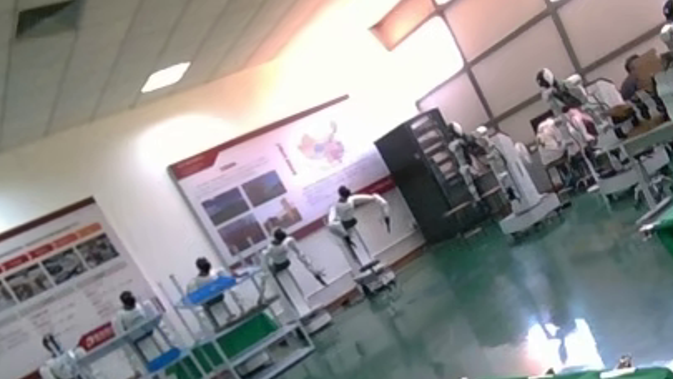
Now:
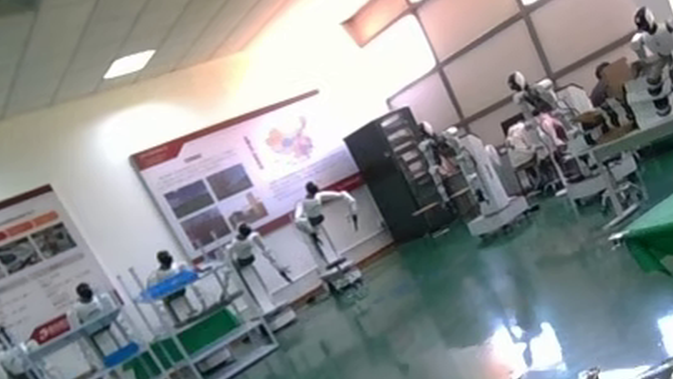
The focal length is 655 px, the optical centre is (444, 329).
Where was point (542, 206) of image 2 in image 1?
[574, 203]
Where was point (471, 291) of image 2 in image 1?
[504, 289]
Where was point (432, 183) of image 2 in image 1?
[463, 183]
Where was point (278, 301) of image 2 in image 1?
[314, 304]
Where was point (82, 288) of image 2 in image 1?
[125, 296]
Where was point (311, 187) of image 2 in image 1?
[343, 190]
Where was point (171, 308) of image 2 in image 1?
[211, 313]
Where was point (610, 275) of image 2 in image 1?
[645, 268]
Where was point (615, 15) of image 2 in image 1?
[643, 7]
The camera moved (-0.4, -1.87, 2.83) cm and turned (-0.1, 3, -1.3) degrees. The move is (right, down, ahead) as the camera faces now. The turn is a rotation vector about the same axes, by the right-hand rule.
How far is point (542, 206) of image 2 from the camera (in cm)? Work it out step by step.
In image 1: (574, 203)
Lens distortion: small
Without the rotation = (574, 203) rotated by (0.1, -3, 1.3) degrees = (542, 206)
Parallax in x = 542 - 542 = 0 px, too small to triangulate
Depth ≈ 776.2 cm
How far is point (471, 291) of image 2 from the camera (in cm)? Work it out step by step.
In image 1: (504, 289)
Lens distortion: small
Without the rotation = (504, 289) rotated by (0.1, -3, 1.3) degrees = (470, 289)
Parallax in y = 289 - 291 = -2 px, too small to triangulate
Depth ≈ 581.1 cm
